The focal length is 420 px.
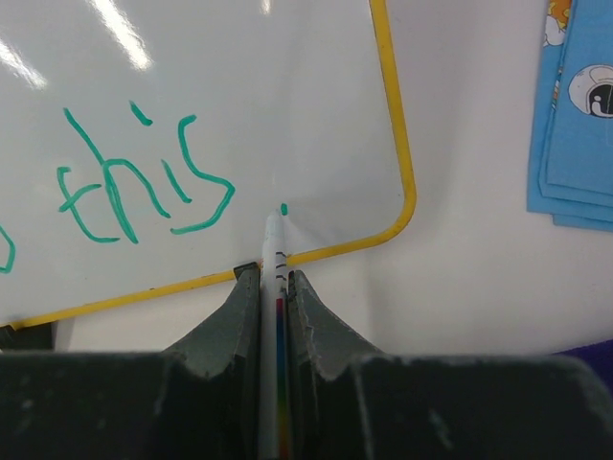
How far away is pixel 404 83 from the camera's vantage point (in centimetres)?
28.9

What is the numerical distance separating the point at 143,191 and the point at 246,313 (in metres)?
0.132

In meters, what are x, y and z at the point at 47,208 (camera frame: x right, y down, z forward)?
(-0.137, -0.011, 0.208)

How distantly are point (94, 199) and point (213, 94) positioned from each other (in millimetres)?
85

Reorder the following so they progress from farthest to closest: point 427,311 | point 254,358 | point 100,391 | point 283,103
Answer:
point 427,311 → point 283,103 → point 254,358 → point 100,391

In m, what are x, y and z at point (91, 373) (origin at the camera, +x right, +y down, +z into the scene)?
(-0.017, 0.012, 0.032)

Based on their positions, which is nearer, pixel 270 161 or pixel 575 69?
pixel 270 161

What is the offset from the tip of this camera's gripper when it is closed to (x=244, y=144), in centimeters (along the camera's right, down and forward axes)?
(-1.8, -5.8, 4.6)

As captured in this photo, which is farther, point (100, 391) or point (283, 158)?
point (283, 158)

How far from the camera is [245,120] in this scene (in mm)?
190

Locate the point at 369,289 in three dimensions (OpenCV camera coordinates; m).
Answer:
(0.036, 0.034, 0.241)

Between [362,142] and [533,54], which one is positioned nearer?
[362,142]

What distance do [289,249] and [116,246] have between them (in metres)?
0.095

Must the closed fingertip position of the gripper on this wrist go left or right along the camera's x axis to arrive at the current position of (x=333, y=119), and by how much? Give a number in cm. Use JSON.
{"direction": "right", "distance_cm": 2.4}

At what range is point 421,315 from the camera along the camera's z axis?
9.05 inches

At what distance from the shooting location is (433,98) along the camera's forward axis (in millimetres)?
280

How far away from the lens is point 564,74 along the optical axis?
26.0cm

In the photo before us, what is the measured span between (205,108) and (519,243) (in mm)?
182

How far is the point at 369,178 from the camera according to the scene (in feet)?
0.677

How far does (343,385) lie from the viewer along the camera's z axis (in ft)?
0.134

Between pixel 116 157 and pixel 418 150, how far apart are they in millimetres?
179

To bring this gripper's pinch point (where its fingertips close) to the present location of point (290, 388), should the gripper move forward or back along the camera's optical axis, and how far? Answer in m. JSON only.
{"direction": "back", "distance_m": 0.055}

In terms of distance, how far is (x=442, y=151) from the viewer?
26.4 centimetres

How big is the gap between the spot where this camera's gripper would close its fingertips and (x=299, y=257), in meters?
0.079

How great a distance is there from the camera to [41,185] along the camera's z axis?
0.202 metres

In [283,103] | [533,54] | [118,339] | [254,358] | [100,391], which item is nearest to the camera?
[100,391]

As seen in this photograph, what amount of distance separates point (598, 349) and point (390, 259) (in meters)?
0.105
